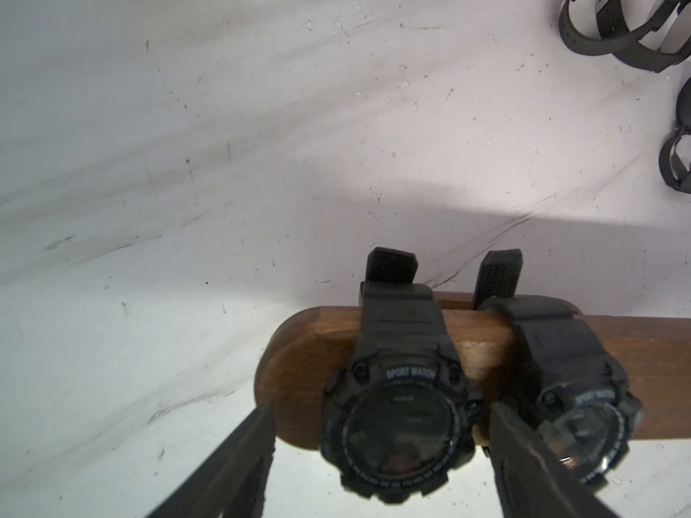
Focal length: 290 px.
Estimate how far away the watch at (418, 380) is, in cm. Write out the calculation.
Physical size ≈ 4.3 cm
Edges: (347, 365), (481, 394)
Size in pixels = √((481 - 347)² + (394 - 365)²) = 137 px
Depth = focal length · physical size / size in pixels = 290 · 4.3 / 137 = 9.1 cm
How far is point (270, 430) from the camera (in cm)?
8.7
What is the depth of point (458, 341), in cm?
10.3
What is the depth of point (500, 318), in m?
0.11
